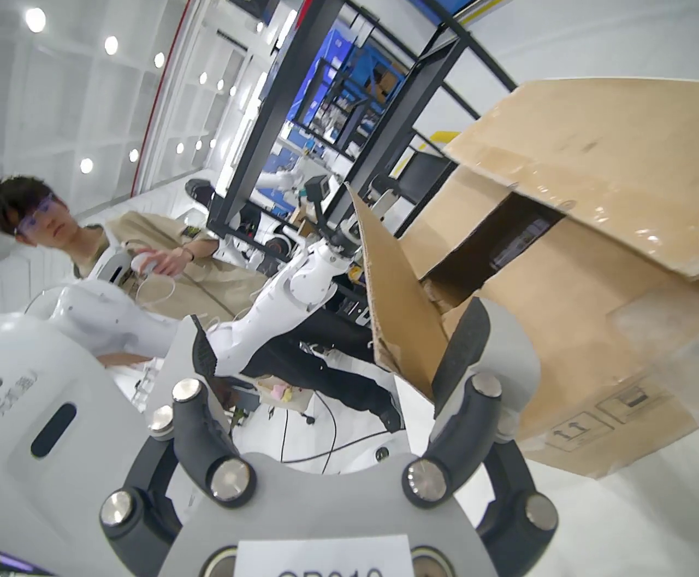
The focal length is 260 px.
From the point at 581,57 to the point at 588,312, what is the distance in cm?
193.7

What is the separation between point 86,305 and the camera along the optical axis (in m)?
0.470

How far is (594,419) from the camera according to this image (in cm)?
14.6

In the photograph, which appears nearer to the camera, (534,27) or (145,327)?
(145,327)

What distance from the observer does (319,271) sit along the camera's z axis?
505 millimetres

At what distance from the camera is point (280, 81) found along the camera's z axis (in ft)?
2.196

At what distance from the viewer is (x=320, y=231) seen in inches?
19.88

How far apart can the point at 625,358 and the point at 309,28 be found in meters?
0.868

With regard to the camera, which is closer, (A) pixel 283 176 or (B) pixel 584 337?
(B) pixel 584 337

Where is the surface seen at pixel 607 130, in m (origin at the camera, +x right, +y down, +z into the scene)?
(0.201, -0.120, 0.176)

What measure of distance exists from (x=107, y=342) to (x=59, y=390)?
0.226 meters

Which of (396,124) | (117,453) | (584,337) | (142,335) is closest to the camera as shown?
(584,337)

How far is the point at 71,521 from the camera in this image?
0.900 ft

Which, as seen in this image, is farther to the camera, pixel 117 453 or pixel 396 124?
pixel 396 124

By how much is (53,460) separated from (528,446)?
476 mm

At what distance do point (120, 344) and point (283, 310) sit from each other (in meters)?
0.335

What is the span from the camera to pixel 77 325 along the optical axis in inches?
18.15

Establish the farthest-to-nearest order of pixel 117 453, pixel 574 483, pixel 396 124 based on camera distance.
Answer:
pixel 396 124 → pixel 117 453 → pixel 574 483

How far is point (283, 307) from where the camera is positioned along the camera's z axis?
1.825 ft

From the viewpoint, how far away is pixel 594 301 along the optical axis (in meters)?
0.153

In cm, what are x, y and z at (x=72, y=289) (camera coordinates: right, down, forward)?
(-49.0, -0.3, 46.7)

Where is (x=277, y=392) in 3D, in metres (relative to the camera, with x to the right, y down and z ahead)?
(-0.273, 0.448, 1.164)

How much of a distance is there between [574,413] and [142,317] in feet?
2.262
